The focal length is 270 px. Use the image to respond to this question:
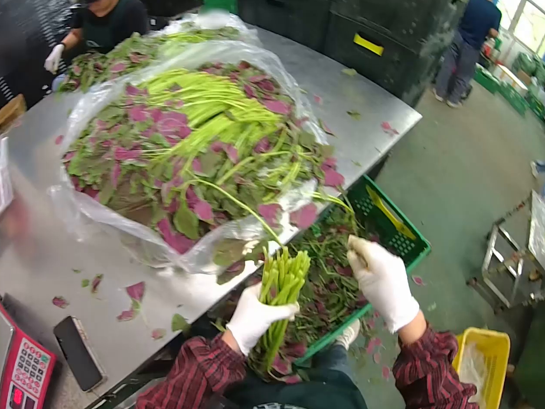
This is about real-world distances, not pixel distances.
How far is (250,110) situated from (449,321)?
1.58m

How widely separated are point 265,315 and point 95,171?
42.5 cm

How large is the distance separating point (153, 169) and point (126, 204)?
0.09m

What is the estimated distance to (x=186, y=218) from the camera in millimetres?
469

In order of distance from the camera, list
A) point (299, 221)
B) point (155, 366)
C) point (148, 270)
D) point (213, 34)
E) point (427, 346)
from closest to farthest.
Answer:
1. point (427, 346)
2. point (155, 366)
3. point (148, 270)
4. point (299, 221)
5. point (213, 34)

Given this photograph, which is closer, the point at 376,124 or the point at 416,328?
the point at 416,328

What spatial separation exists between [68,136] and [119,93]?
0.566ft

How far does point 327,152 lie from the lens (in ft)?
2.30

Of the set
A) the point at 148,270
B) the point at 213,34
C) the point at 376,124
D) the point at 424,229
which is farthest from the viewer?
the point at 424,229

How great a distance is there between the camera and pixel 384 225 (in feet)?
3.33

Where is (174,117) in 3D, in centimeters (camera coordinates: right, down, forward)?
(-20.6, -18.7, 51.5)

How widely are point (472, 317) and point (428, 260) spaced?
0.53 meters

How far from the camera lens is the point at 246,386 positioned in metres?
0.43

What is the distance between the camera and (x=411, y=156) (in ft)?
6.50

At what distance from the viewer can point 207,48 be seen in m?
0.64

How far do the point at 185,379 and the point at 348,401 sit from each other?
1.298 ft

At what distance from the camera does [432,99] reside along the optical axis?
2.41m

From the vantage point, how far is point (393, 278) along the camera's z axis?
311 mm

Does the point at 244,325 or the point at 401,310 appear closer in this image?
the point at 401,310

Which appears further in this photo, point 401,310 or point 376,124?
point 376,124

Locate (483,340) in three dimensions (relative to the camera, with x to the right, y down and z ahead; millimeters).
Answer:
(1128, 698, 937)

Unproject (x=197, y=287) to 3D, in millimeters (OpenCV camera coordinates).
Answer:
(-149, 162, 493)

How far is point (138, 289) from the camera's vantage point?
482 millimetres
